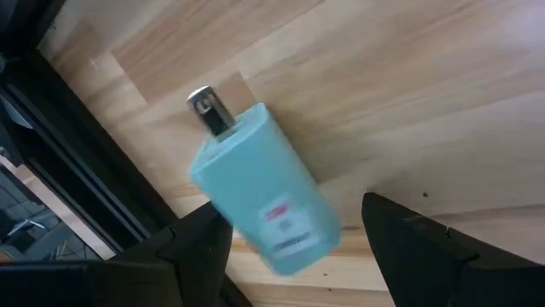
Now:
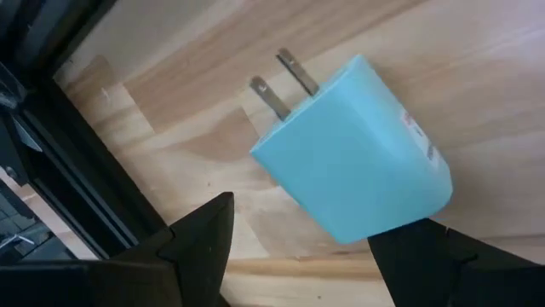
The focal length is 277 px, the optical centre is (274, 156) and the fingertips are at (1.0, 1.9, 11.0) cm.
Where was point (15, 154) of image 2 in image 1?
[5, 132]
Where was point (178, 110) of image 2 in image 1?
[169, 79]
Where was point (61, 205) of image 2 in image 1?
[60, 187]
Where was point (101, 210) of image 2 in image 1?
[99, 190]
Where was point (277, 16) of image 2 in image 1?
out of view
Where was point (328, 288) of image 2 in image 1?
[334, 265]
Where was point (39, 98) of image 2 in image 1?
[22, 70]
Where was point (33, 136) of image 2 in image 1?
[21, 112]
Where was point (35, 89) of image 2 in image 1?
[16, 59]
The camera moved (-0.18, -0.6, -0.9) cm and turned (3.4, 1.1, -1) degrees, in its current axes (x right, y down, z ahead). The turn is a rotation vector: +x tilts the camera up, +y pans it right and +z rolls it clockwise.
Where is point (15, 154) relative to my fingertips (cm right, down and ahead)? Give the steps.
Match in image 1: (5, 132)
Lens distortion: small
With the camera's turn undone = (5, 132) rotated by (-3.4, -1.1, 1) degrees = (-4, 143)
Disparity in x = -4 − 15 = -19 px
Pixels from centre = -4 − 274 = -278 px
Depth = (focal length × move right − pixels from centre × move ahead) ÷ disparity = (277 × (-0.18) − (-278) × (-0.9)) ÷ (-19) = (-49.86 − 250.2) ÷ (-19) = -300.06 ÷ (-19) = 15.8 cm
Right of the camera ≈ -15.0 cm
Down from the camera ≈ -0.1 cm
Offset = (right, down, depth) − fingertips = (-15.0, -0.1, 15.8) − (1.0, 1.9, 11.0) = (-16.0, -2.0, 4.8) cm
Would closing now pinch that exact spot? no
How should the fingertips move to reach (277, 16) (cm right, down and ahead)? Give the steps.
Match in image 1: out of view, so can't triangulate
Depth ≈ 9.0 cm
Right of the camera = (x − centre x) × depth ÷ focal length = (277 − 274) × 9.0 ÷ 277 = 0.1 cm
Down from the camera = (y − centre y) × depth ÷ focal length = (16 − 156) × 9.0 ÷ 277 = -4.5 cm
Offset = (right, down, depth) − fingertips = (0.1, -4.5, 9.0) − (1.0, 1.9, 11.0) = (-0.9, -6.4, -2.0) cm
Would closing now pinch that exact spot? no
